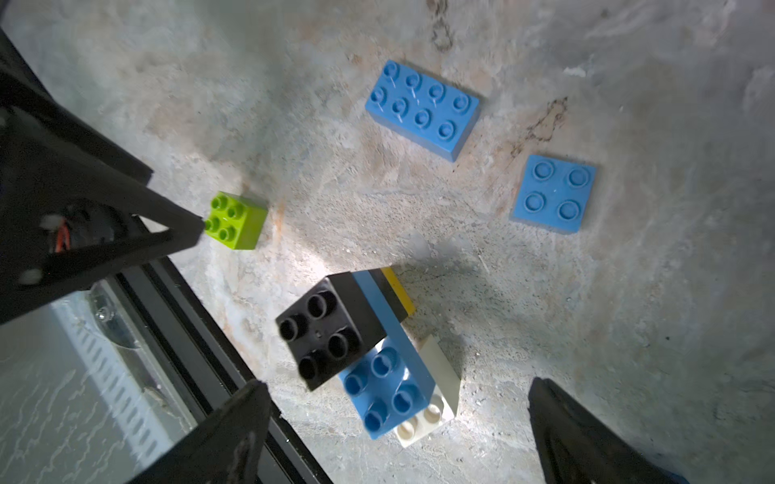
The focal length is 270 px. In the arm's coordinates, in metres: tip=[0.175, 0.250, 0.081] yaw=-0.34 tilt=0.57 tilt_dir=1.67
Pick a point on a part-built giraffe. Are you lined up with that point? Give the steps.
Part-built giraffe: pixel (377, 359)
Spot straight below the gripper: (408, 371)
Offset right in the picture ≈ -0.013 m
Offset up in the picture ≈ 0.004 m
Picture right, in the arm's axes = (cos(yaw), sin(yaw)) = (cos(-0.34), sin(-0.34)) = (0.943, -0.333)
Picture up, in the arm's axes = (-sin(yaw), cos(yaw)) = (0.333, 0.943)
Move = offset right × picture right + offset up × picture up = -0.013 × (0.943, -0.333) + 0.004 × (0.333, 0.943) = (-0.011, 0.008) m
Target = tip + move = (0.175, 0.250) + (-0.011, 0.008) = (0.164, 0.258) m
Distance to move = √((-0.011)² + 0.008²) = 0.014 m
Lined up (within 0.02 m)? 0.014 < 0.02, so yes
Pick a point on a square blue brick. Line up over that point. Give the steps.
Square blue brick: pixel (554, 192)
Spot straight below the gripper: (408, 371)
Offset right in the picture ≈ 0.067 m
Offset up in the picture ≈ 0.075 m
Picture right, in the arm's axes = (cos(yaw), sin(yaw)) = (cos(-0.34), sin(-0.34)) = (0.943, -0.333)
Picture up, in the arm's axes = (-sin(yaw), cos(yaw)) = (0.333, 0.943)
Move = offset right × picture right + offset up × picture up = 0.067 × (0.943, -0.333) + 0.075 × (0.333, 0.943) = (0.088, 0.048) m
Target = tip + move = (0.175, 0.250) + (0.088, 0.048) = (0.263, 0.298) m
Distance to move = √(0.088² + 0.048²) = 0.100 m
Lined up to begin with (within 0.02 m)? 0.100 ≥ 0.02, so no
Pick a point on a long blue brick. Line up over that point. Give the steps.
Long blue brick: pixel (424, 108)
Spot straight below the gripper: (408, 371)
Offset right in the picture ≈ 0.000 m
Offset up in the picture ≈ 0.122 m
Picture right, in the arm's axes = (cos(yaw), sin(yaw)) = (cos(-0.34), sin(-0.34)) = (0.943, -0.333)
Picture up, in the arm's axes = (-sin(yaw), cos(yaw)) = (0.333, 0.943)
Move = offset right × picture right + offset up × picture up = 0.000 × (0.943, -0.333) + 0.122 × (0.333, 0.943) = (0.041, 0.115) m
Target = tip + move = (0.175, 0.250) + (0.041, 0.115) = (0.216, 0.365) m
Distance to move = √(0.041² + 0.115²) = 0.122 m
Lined up to begin with (within 0.02 m)? 0.122 ≥ 0.02, so no
